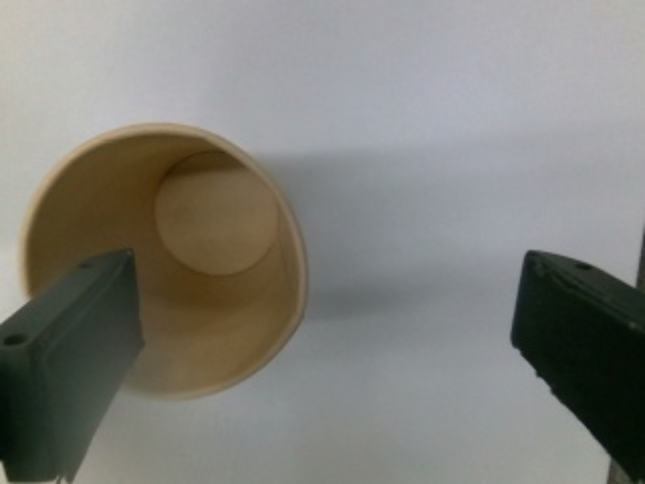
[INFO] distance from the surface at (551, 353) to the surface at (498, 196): 113 millimeters.
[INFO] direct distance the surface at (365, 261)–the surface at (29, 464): 151 millimeters.
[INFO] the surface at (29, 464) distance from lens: 61 millimeters.
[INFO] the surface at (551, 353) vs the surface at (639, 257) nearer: The surface at (551, 353).
